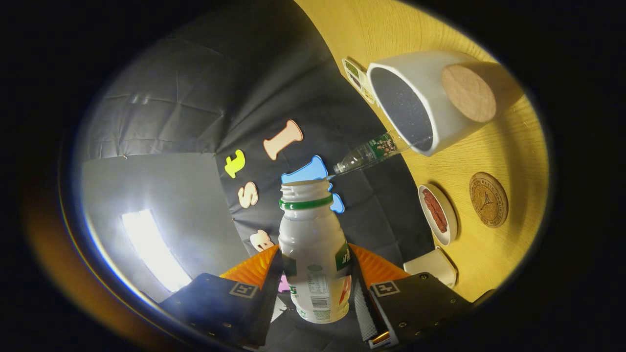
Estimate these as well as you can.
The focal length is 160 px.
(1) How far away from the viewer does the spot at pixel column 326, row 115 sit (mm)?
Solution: 790 millimetres.
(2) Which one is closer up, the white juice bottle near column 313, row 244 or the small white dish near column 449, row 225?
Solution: The white juice bottle.
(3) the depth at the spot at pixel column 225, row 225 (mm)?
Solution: 1208 millimetres.
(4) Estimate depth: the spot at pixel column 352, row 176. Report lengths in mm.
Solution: 766 millimetres.
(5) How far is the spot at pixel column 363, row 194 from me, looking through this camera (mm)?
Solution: 744 millimetres.
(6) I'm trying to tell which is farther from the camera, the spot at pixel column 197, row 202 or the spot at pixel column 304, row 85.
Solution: The spot at pixel column 197, row 202.
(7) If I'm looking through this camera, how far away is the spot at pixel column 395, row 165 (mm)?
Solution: 671 millimetres.
